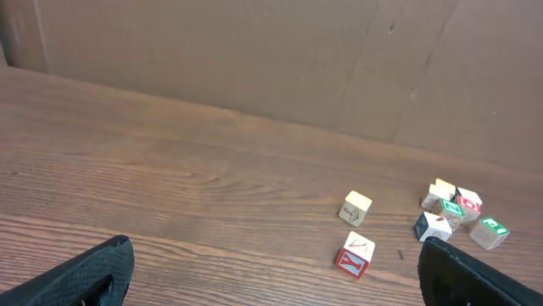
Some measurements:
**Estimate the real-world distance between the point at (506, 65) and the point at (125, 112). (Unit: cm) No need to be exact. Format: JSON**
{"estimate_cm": 75}

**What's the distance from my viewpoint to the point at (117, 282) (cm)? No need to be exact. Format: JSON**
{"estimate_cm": 8}

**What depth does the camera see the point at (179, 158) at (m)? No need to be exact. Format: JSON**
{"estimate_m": 0.41}

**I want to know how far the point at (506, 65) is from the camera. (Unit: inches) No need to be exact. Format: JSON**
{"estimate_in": 22}

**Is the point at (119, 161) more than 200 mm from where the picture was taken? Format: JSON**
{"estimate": true}

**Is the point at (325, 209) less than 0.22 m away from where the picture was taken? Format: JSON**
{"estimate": false}

